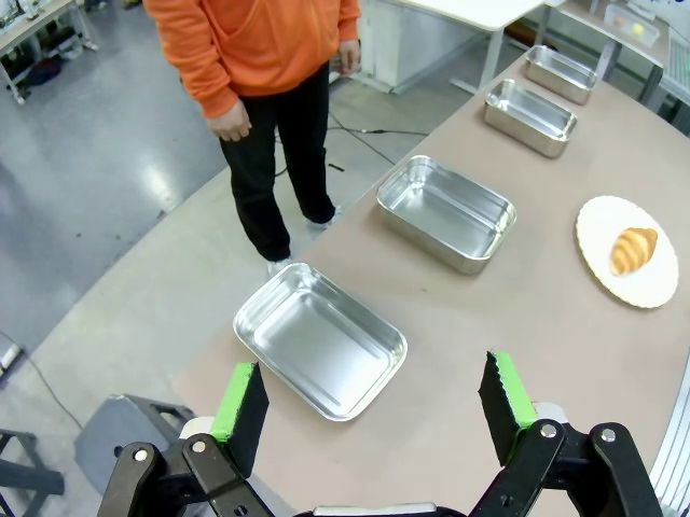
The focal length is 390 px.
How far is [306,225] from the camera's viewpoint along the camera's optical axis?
171.1 cm

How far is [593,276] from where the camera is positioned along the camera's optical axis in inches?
20.75

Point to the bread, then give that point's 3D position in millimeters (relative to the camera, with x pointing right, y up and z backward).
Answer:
(633, 249), at (461, 24, -505)

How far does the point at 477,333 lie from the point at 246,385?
427mm

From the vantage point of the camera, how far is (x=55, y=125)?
230.4 centimetres

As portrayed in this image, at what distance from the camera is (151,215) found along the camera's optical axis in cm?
179.3

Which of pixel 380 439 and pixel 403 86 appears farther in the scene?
pixel 403 86

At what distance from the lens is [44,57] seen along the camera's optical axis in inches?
114.57

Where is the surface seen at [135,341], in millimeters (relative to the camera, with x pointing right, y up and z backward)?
(-878, -326, -1458)

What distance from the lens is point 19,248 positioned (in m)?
1.712

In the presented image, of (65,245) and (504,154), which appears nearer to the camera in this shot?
(504,154)

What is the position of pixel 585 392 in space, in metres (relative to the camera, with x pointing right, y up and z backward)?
(0.324, -0.173, -0.437)

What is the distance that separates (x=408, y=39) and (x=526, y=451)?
230.9 cm

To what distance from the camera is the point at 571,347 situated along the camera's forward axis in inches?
18.54

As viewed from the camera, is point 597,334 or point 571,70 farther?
point 571,70

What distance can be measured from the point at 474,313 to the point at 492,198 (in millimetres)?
175

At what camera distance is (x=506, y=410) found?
4.14 inches

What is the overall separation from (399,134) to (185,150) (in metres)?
1.194
